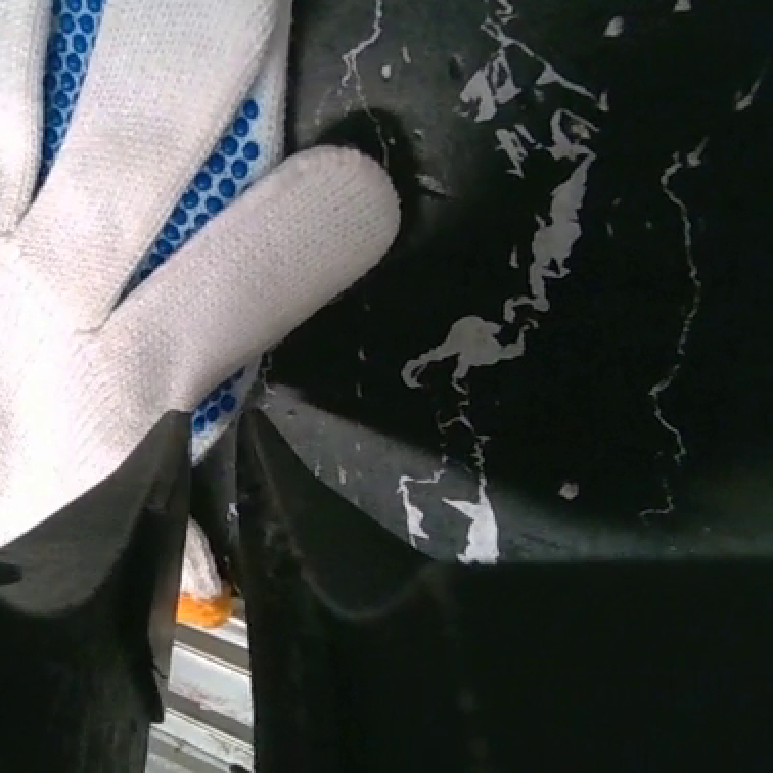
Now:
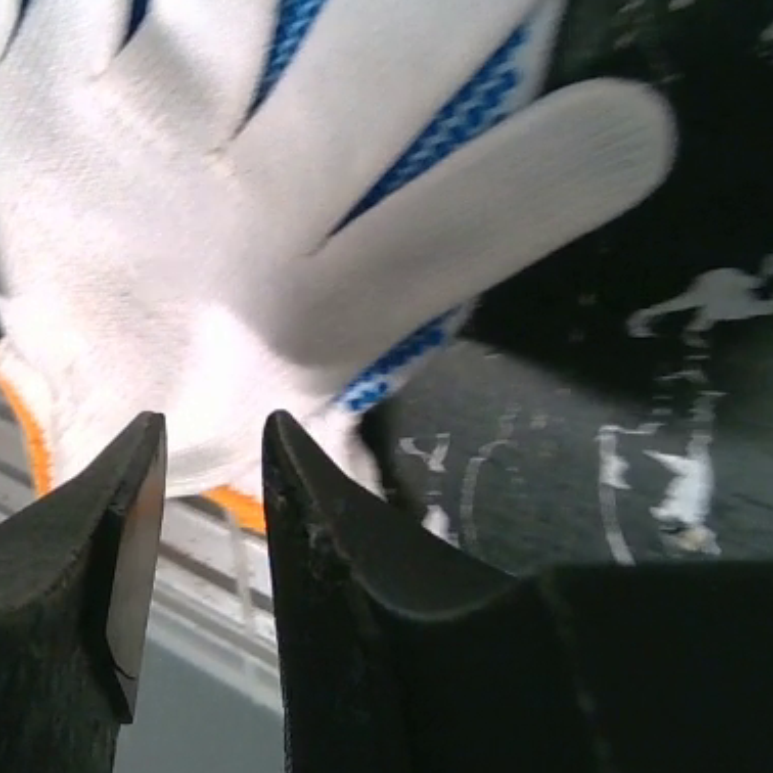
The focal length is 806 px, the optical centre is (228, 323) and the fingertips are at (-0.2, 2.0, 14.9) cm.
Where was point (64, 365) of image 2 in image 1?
out of view
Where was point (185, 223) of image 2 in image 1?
out of view
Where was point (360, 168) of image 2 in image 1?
[130, 242]
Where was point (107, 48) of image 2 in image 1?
out of view
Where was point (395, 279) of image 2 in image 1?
[180, 345]
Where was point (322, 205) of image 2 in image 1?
[103, 280]
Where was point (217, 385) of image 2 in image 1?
[41, 467]
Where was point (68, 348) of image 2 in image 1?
out of view
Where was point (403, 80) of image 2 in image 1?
[154, 157]
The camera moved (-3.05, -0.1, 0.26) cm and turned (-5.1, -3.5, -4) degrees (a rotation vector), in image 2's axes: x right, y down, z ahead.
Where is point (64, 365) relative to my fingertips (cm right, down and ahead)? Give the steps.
In image 1: out of view, so can't triangulate
Depth by eye ≈ 20.0 cm
Right of the camera = (x - centre x) · depth / focal length = (64 - 228) · 20.0 / 806 = -4.1 cm
Down from the camera = (y - centre y) · depth / focal length = (365 - 323) · 20.0 / 806 = 1.0 cm
From the fingertips = (right, down, depth) - fingertips = (-4.1, 1.0, 20.0) - (-0.2, 2.0, 14.9) = (-3.9, -1.0, 5.1) cm
Between the fingers? no
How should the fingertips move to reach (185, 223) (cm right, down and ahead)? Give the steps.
In image 1: out of view, so can't triangulate
Depth by eye ≈ 16.6 cm
Right of the camera = (x - centre x) · depth / focal length = (185 - 228) · 16.6 / 806 = -0.9 cm
Down from the camera = (y - centre y) · depth / focal length = (223 - 323) · 16.6 / 806 = -2.1 cm
From the fingertips = (right, down, depth) - fingertips = (-0.9, -2.1, 16.6) - (-0.2, 2.0, 14.9) = (-0.7, -4.1, 1.7) cm
Between the fingers? no
